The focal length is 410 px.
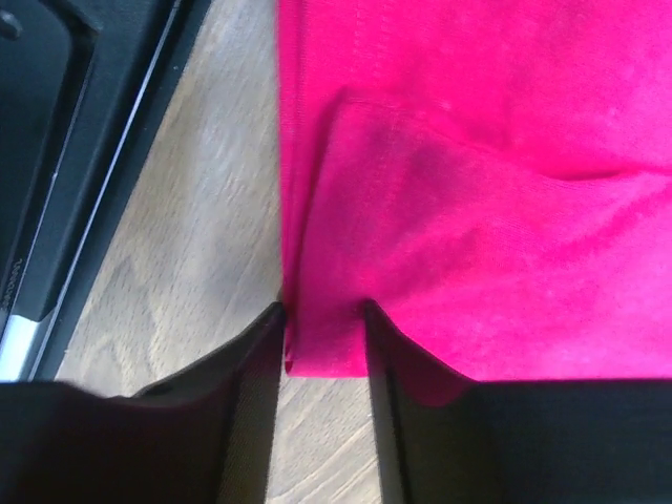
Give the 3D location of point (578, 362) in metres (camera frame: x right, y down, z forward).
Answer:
(0.097, 0.044, 0.165)

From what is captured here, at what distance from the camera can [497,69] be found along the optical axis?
0.366 ft

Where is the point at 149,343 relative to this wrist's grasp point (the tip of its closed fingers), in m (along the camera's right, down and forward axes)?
(-0.067, 0.015, 0.010)

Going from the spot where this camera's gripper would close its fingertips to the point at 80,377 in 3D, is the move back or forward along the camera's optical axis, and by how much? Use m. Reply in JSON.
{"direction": "forward", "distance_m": 0.019}

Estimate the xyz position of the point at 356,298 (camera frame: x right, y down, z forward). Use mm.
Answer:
(6, 16, 145)

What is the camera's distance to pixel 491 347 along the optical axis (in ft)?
0.526

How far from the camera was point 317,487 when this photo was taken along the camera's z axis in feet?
0.680

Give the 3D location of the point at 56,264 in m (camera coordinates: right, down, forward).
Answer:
(-0.097, 0.003, 0.140)

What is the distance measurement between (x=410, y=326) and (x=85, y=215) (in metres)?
0.117

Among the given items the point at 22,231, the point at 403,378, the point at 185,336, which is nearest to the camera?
the point at 403,378

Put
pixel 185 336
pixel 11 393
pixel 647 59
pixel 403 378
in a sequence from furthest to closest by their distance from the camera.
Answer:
pixel 185 336 → pixel 647 59 → pixel 403 378 → pixel 11 393

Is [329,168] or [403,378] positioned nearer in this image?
[403,378]

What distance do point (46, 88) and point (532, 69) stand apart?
0.130 m

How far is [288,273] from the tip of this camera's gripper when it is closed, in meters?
0.019

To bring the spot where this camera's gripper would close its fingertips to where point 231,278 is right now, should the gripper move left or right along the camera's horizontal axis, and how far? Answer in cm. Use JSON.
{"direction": "left", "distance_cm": 3.1}

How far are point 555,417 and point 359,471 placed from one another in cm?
19.4

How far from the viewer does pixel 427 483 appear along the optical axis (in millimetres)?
54

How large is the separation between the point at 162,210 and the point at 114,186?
0.64 inches

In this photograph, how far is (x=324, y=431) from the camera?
18.5 cm

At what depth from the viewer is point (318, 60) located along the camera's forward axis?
109mm

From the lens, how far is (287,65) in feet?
0.359

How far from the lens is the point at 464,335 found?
0.514 feet

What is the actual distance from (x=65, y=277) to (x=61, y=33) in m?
0.083

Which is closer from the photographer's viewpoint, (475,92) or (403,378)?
(403,378)

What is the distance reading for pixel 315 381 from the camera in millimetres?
170

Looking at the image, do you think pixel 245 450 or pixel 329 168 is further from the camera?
pixel 329 168
